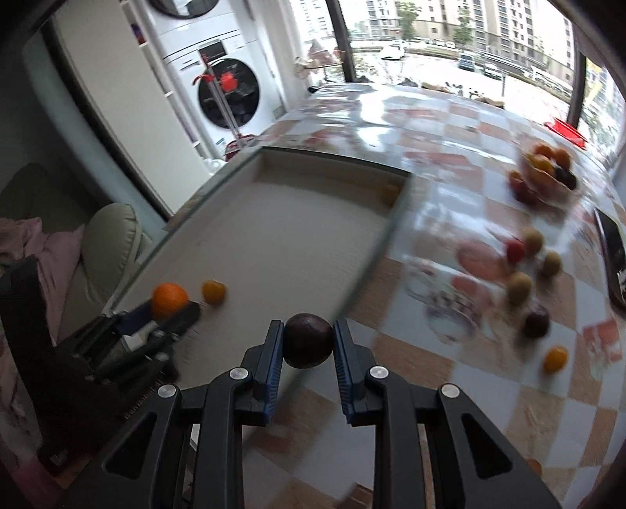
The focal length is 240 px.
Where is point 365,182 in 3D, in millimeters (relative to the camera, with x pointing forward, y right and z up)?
(241, 63, 91)

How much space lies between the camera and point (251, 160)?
290 mm

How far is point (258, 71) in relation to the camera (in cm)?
121.5

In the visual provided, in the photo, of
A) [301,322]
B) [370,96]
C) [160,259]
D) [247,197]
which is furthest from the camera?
[370,96]

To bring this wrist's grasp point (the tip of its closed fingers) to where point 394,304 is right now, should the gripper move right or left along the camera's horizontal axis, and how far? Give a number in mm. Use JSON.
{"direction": "right", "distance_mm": 66}

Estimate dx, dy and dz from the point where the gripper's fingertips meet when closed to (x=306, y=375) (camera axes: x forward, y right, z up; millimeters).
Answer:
(32, -1, -41)

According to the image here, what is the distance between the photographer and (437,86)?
1089 millimetres

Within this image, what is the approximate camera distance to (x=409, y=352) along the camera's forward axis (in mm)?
152

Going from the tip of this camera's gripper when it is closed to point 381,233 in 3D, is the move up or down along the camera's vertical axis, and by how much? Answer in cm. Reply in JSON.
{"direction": "up", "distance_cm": 6.7}

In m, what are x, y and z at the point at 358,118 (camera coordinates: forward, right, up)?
(0.356, 0.091, 0.263)

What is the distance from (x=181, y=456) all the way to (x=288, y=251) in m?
0.190

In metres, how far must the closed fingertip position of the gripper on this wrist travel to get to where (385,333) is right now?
0.067

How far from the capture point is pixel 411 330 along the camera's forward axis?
0.161m

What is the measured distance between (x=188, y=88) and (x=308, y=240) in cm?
129.1

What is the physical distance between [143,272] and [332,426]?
238mm

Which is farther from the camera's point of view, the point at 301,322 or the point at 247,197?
the point at 247,197

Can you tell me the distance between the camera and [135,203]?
74.7 centimetres

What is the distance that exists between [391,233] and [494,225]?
4.51 inches

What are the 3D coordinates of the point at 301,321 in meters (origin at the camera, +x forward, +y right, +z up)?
(0.110, -0.003, -0.025)

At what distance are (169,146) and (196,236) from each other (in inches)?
29.59

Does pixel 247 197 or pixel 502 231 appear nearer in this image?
pixel 502 231

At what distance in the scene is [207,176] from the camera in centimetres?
96.3

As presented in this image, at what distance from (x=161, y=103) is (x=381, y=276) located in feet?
3.139

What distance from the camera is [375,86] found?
445 millimetres

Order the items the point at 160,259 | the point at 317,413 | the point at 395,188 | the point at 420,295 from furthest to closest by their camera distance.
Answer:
the point at 160,259 > the point at 395,188 > the point at 420,295 > the point at 317,413

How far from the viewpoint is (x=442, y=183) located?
230mm
